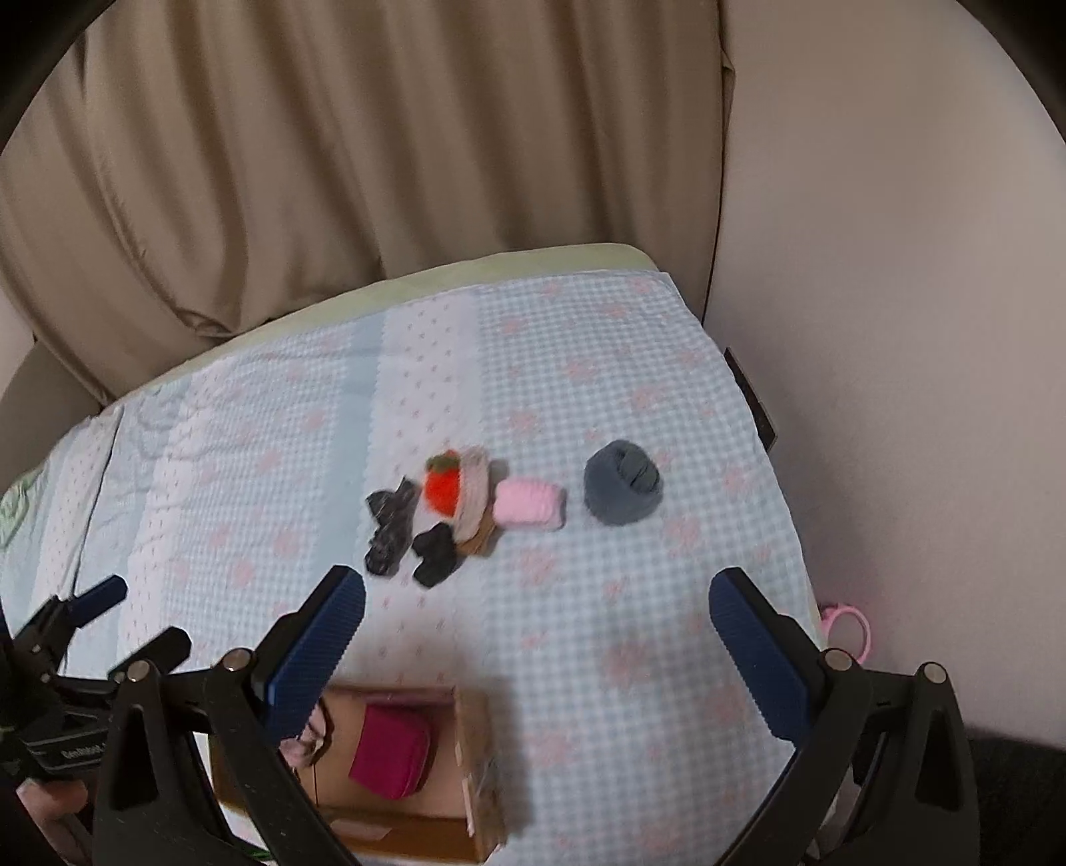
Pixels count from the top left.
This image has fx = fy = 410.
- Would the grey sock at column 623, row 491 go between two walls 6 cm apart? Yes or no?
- no
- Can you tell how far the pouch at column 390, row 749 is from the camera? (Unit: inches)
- Looks like 11.4 in.
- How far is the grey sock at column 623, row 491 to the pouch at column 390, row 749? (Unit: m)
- I get 0.339 m.
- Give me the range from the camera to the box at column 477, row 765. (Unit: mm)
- Close to 265 mm.
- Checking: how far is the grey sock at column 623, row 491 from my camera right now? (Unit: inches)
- Estimated at 15.3 in.
